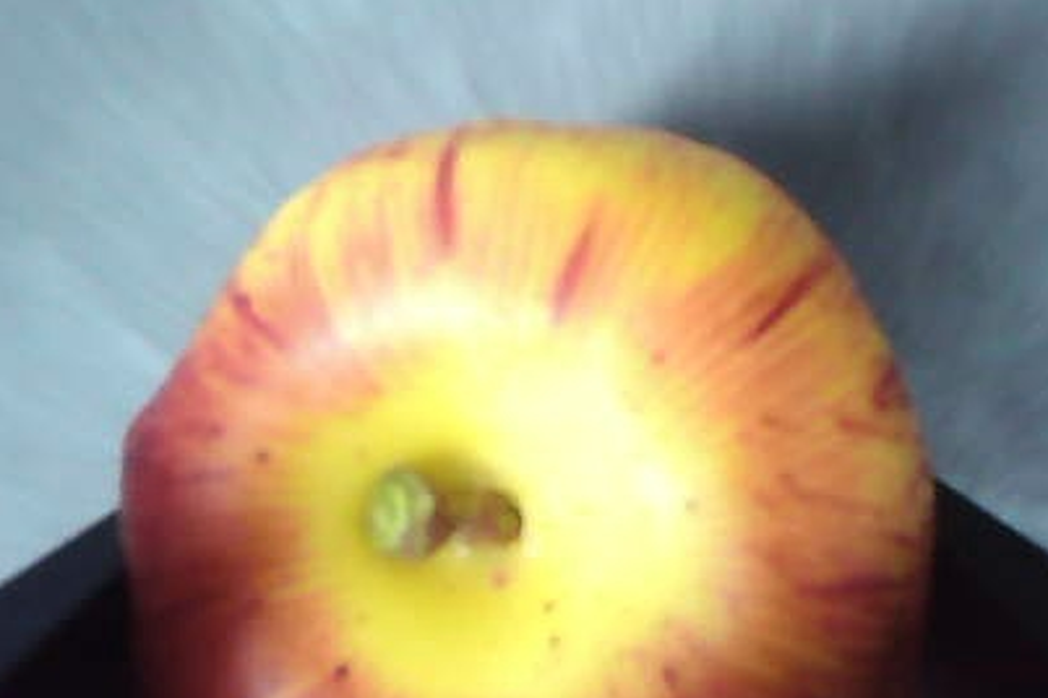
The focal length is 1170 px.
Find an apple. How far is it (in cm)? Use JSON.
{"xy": [527, 477], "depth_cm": 8.2}
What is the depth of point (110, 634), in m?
0.097
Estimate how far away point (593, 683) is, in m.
0.077
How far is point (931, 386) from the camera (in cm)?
16.0
